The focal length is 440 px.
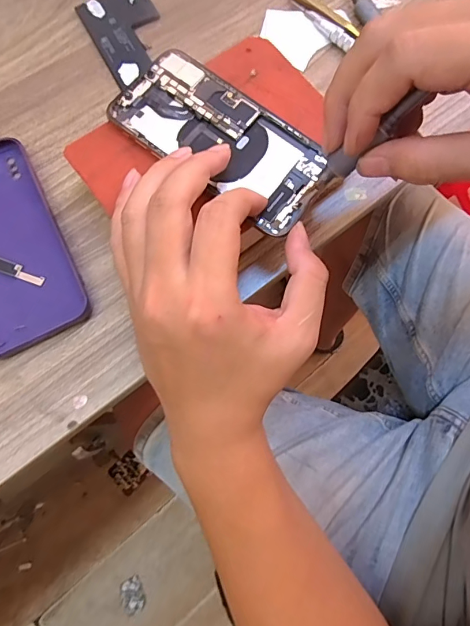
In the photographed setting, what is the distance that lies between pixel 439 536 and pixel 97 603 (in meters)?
0.798

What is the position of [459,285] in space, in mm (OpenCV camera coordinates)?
(245, -31, 460)

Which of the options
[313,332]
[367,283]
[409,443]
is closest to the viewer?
[313,332]

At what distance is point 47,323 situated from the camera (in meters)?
0.294

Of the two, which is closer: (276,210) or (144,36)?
(276,210)

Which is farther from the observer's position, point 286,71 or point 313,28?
point 313,28

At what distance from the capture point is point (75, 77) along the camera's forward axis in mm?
335

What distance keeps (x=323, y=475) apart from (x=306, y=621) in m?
0.152

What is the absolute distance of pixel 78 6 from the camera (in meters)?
0.345

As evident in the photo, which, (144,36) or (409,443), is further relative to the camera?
(409,443)

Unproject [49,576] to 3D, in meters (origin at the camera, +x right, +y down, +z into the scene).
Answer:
(-0.351, 0.501, 0.948)

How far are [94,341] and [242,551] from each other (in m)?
0.154

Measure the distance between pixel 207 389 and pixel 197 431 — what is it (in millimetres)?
29

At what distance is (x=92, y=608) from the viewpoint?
3.090 ft

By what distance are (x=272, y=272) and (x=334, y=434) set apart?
0.728 ft

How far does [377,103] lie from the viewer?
0.588 feet

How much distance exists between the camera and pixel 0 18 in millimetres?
347

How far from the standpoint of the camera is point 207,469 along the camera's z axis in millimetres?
260

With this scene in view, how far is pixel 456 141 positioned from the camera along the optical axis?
18.7 centimetres

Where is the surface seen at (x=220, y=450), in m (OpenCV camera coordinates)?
(-0.006, 0.074, 0.255)

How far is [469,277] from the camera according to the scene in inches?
18.08

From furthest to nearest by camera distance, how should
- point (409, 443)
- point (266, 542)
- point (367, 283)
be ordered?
point (367, 283)
point (409, 443)
point (266, 542)

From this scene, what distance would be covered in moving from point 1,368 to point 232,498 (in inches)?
6.45
